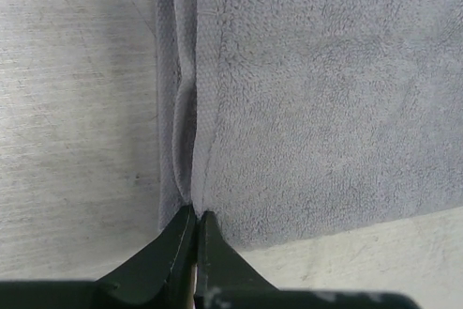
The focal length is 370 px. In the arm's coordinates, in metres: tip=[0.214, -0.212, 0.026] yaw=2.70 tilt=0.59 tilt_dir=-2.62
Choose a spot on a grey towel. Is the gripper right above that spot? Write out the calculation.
Grey towel: at (352, 69)
Going straight down, the gripper lands at: (190, 207)
Gap right in the image ≈ 0.069 m
Gap up in the image ≈ 0.055 m
Image right, in the arm's axes = (cos(yaw), sin(yaw)) = (cos(2.70), sin(2.70)) = (-0.904, 0.427)
Image up, in the arm's axes = (-sin(yaw), cos(yaw)) = (-0.427, -0.904)
Move = gap right × image right + gap up × image up = 0.069 × (-0.904, 0.427) + 0.055 × (-0.427, -0.904) = (-0.086, -0.020) m
Target = tip + move = (0.214, -0.212) + (-0.086, -0.020) = (0.128, -0.232) m
Distance to move = √((-0.086)² + (-0.020)²) = 0.088 m
Lined up (within 0.02 m)? 0.088 ≥ 0.02, so no
